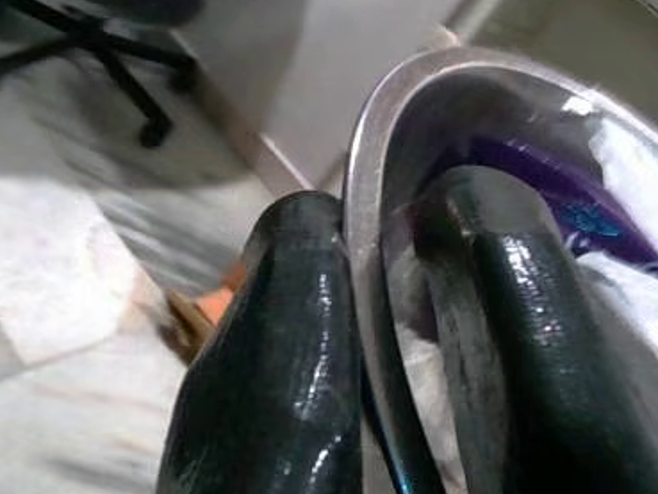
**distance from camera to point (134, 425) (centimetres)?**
104.4 centimetres.

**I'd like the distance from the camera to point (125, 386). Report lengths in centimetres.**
108.0 centimetres.

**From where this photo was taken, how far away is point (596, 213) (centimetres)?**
13.4 centimetres.

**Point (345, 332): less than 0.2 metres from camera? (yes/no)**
Yes.

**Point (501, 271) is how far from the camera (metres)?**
0.071 metres.

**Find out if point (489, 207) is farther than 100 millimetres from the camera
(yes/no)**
No.

